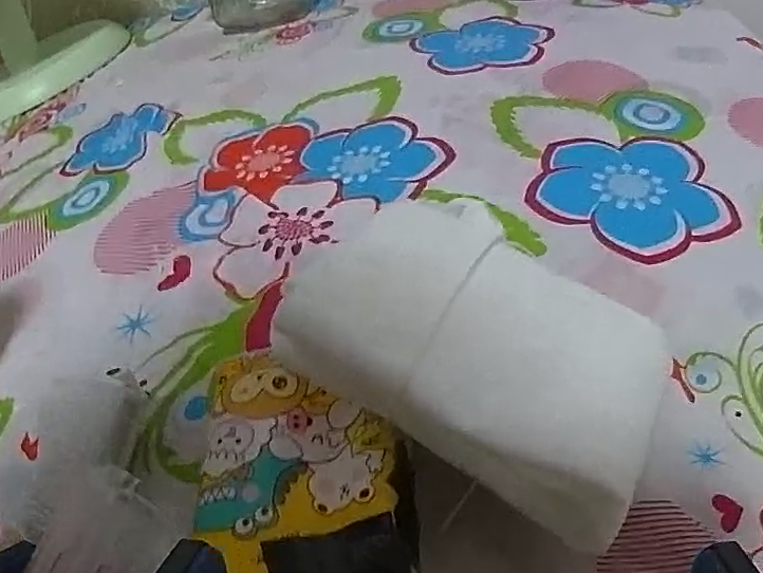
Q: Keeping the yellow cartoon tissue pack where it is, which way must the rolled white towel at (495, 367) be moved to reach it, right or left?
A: Left.
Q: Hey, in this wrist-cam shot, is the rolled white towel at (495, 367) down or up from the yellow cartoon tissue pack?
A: Up.
